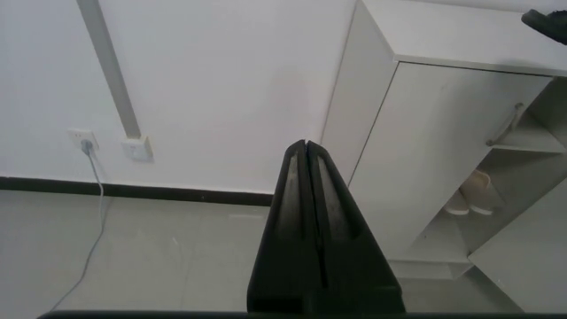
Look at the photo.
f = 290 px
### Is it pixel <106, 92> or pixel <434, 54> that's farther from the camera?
pixel <106, 92>

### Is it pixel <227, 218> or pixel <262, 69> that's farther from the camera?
pixel <227, 218>

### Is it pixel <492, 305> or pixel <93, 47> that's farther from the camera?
pixel <492, 305>

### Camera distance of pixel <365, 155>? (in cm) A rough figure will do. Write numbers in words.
sixty centimetres

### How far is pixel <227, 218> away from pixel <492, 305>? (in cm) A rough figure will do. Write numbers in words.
one hundred eight centimetres

